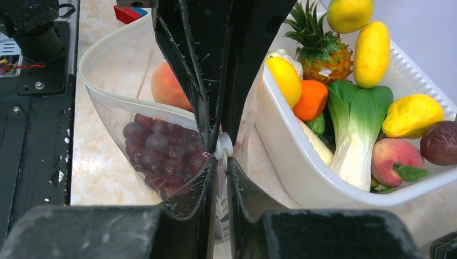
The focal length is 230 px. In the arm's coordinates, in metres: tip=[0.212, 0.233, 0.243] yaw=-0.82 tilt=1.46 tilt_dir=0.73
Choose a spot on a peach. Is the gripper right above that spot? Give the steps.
Peach: at (395, 152)
Spot straight below the gripper: (222, 163)
Offset right in the image ≈ 0.270 m
Offset up in the image ≈ 0.090 m
Image right, in the arm's axes = (cos(yaw), sin(yaw)) = (cos(-0.82), sin(-0.82)) = (0.682, -0.731)
Image up, in the arm's axes = (-sin(yaw), cos(yaw)) = (0.731, 0.682)
Move = offset right × image right + offset up × image up = 0.270 × (0.682, -0.731) + 0.090 × (0.731, 0.682) = (0.250, -0.136) m
New position = tip + move = (0.212, 0.233) + (0.250, -0.136) = (0.462, 0.097) m
Length of the move = √(0.250² + (-0.136)²) = 0.285 m
Lined up (within 0.02 m)? 0.285 ≥ 0.02, so no
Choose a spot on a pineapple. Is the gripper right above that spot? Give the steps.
Pineapple: at (324, 54)
Spot straight below the gripper: (222, 163)
Offset right in the image ≈ 0.201 m
Offset up in the image ≈ 0.279 m
Image right, in the arm's axes = (cos(yaw), sin(yaw)) = (cos(-0.82), sin(-0.82)) = (0.682, -0.731)
Image up, in the arm's axes = (-sin(yaw), cos(yaw)) = (0.731, 0.682)
Move = offset right × image right + offset up × image up = 0.201 × (0.682, -0.731) + 0.279 × (0.731, 0.682) = (0.341, 0.043) m
New position = tip + move = (0.212, 0.233) + (0.341, 0.043) = (0.553, 0.276) m
Length of the move = √(0.341² + 0.043²) = 0.344 m
Lined up (within 0.02 m)? 0.344 ≥ 0.02, so no
